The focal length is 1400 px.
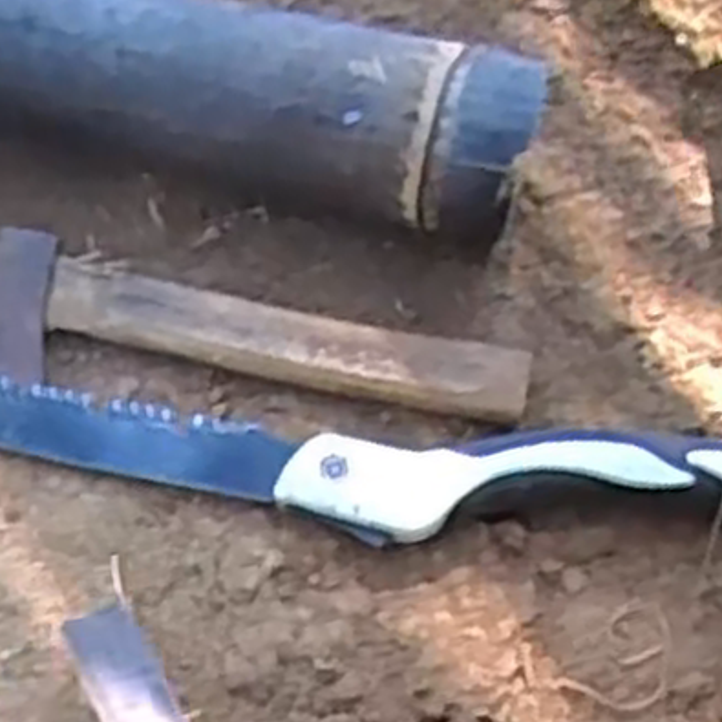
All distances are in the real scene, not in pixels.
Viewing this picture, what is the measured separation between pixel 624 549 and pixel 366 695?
14.3 centimetres

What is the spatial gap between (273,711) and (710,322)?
0.297 meters

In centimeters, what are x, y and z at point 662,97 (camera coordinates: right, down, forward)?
(16.5, -14.5, 78.2)

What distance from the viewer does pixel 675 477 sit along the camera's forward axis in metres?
0.668

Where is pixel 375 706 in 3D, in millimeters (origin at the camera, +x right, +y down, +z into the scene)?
(6, 158, 641)

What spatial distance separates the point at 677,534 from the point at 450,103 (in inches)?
9.12

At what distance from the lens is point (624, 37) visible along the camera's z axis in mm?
797

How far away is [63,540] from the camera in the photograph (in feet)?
2.134

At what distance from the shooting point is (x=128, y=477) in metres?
0.663

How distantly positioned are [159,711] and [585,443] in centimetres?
24.1

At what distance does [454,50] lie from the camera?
67.2 cm

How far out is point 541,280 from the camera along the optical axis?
72.7 centimetres

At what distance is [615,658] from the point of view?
65.8 centimetres

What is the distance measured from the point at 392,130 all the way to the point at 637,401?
18.6 cm

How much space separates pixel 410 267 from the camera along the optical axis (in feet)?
2.385

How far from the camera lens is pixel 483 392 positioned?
2.250 ft

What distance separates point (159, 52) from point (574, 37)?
0.257 meters

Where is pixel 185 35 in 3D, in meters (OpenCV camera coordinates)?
(-0.084, -0.156, 0.661)
